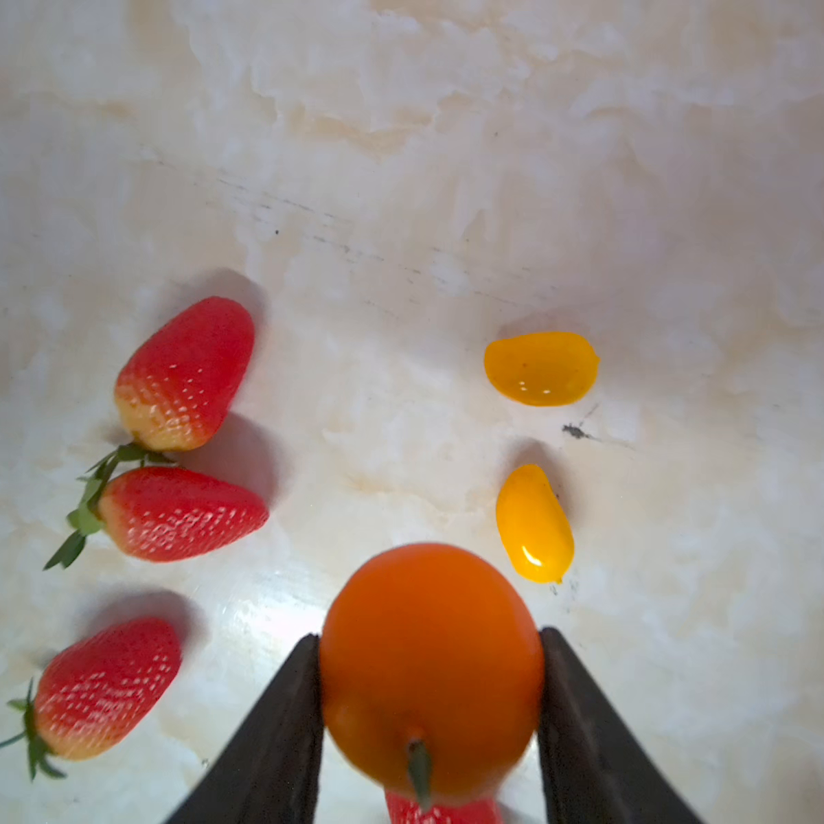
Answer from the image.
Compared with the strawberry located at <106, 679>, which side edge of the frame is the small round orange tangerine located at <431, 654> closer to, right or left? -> Right.
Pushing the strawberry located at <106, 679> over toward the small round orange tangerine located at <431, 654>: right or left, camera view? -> Right.
